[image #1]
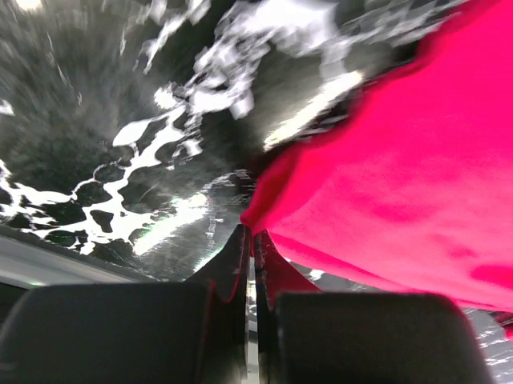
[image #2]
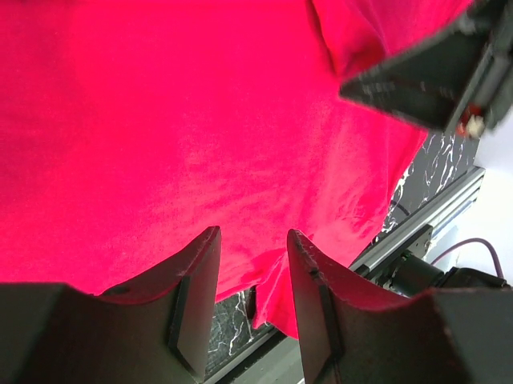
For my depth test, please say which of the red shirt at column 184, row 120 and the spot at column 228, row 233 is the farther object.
the spot at column 228, row 233

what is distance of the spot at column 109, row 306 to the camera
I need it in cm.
4.2 cm

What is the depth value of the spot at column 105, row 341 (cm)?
4.4 cm

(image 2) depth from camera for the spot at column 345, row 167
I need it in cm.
32.6 cm

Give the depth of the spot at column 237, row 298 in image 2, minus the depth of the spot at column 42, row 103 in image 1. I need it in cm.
19.7 cm

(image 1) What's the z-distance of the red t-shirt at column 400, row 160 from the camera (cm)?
13.6 cm

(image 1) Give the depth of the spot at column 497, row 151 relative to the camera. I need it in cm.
13.5 cm

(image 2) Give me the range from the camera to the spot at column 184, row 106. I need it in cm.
19.5 cm

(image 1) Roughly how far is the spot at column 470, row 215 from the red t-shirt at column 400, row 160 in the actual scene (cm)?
6.8 cm

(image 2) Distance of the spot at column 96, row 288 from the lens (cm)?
20.6 cm

